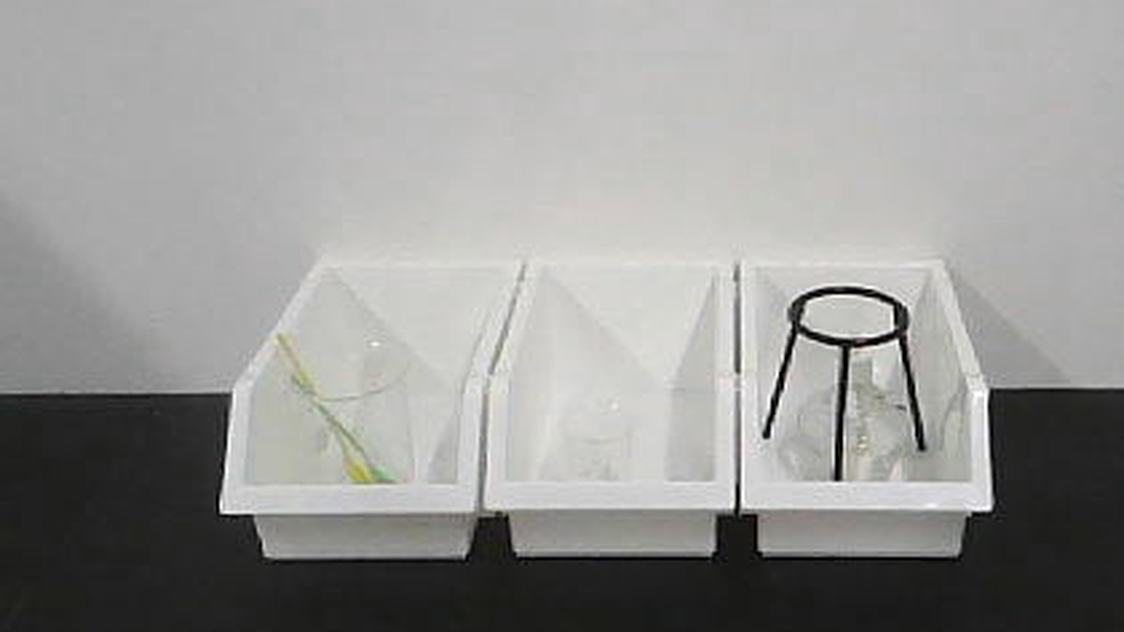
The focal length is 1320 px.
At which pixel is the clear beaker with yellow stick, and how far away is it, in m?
(362, 411), 0.990 m
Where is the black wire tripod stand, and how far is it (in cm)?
(798, 301), 98.9 cm
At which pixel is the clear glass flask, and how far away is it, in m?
(879, 445), 0.920 m
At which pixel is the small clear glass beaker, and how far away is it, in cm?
(598, 427), 97.0 cm
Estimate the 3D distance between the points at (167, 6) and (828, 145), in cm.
47.5
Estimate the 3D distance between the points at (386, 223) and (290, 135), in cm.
9.2
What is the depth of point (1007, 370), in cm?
102.9
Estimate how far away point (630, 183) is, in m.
0.97
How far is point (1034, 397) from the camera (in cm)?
102.4
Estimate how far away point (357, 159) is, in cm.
95.1
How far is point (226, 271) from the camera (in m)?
1.00
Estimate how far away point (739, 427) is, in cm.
82.1
